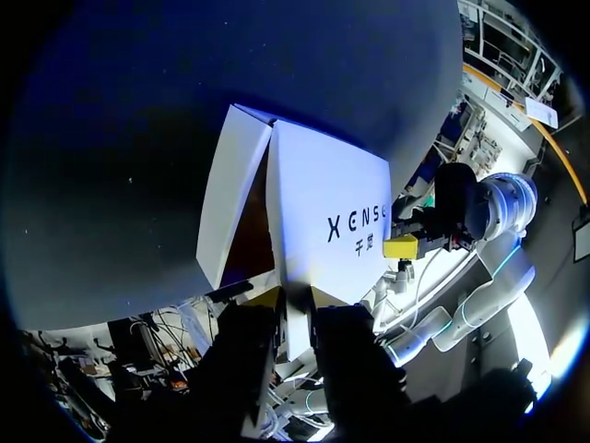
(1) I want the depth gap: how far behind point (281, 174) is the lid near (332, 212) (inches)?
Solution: 1.2
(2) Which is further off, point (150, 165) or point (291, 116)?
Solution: point (291, 116)
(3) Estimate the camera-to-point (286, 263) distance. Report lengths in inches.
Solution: 3.8
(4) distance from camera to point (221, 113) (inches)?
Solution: 3.9
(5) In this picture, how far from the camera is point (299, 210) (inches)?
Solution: 3.9
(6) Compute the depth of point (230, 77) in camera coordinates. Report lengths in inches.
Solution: 3.3
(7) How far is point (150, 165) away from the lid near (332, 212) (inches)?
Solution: 4.5
